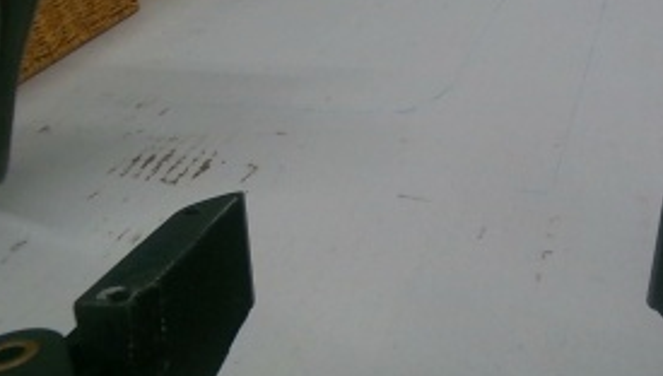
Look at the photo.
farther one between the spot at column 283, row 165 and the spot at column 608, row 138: The spot at column 283, row 165
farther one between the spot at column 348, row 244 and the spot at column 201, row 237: The spot at column 348, row 244
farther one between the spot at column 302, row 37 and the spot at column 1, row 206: The spot at column 302, row 37
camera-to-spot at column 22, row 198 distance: 345mm
